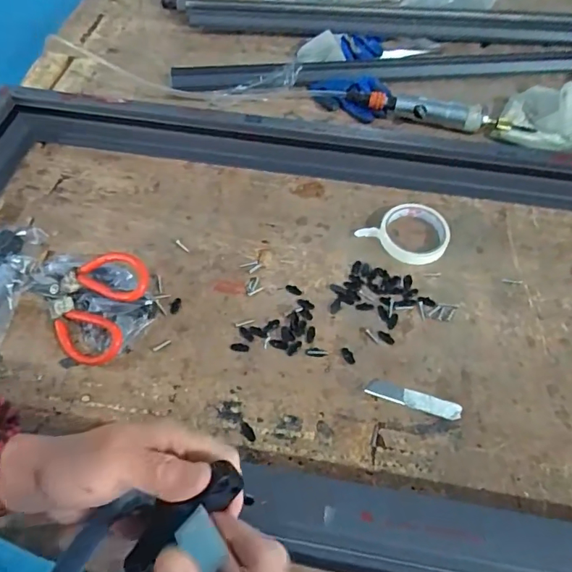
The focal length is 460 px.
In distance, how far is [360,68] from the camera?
817mm

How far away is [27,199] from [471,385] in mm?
654

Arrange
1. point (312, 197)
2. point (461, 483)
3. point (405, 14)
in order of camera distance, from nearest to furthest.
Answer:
point (461, 483)
point (312, 197)
point (405, 14)

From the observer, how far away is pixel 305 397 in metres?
0.52

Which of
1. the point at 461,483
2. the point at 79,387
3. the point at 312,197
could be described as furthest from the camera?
the point at 312,197

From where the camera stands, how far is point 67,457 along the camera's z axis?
0.27m

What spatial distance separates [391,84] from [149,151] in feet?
1.42

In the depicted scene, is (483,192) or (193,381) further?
(483,192)

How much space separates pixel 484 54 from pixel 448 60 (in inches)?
2.78

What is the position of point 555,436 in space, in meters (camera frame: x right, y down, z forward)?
(0.291, 0.162, 0.499)

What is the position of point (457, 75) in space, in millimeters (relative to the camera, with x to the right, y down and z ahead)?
(308, -379, 833)

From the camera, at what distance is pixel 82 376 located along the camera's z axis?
21.09 inches

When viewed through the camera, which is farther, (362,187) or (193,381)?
(362,187)

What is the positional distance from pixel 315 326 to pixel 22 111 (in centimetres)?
56.1

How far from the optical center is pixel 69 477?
0.27m

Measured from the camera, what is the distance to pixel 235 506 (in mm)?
287

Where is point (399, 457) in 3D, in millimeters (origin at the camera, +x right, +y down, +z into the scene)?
(120, 182, 491)

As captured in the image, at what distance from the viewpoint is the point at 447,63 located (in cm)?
84.3

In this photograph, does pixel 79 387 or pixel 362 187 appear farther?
pixel 362 187

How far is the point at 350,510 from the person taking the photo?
39.9 centimetres

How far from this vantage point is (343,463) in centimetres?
48.5

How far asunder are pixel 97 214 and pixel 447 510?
56.8cm

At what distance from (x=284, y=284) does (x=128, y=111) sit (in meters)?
0.35
